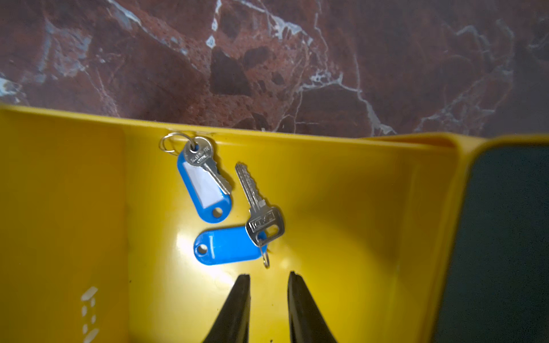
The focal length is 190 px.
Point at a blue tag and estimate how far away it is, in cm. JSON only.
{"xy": [224, 245], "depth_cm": 12.9}
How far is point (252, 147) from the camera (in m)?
0.12
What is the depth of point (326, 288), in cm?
14.2
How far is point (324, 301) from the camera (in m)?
0.14
